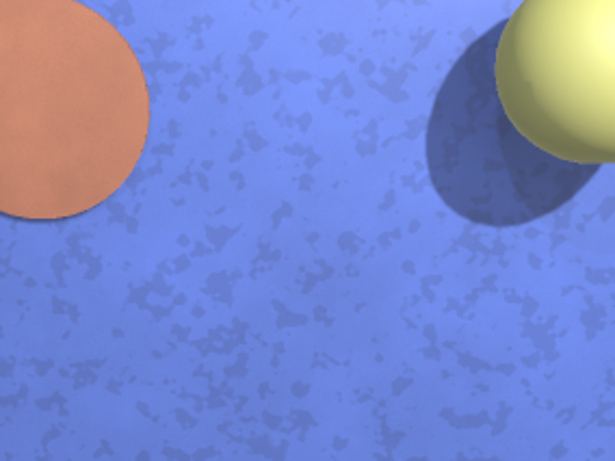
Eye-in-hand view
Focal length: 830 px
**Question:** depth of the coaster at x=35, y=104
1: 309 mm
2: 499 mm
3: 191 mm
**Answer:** 1

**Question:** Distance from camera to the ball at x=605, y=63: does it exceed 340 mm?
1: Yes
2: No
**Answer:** 2

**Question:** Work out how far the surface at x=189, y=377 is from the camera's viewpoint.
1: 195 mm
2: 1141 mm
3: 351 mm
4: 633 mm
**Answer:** 3

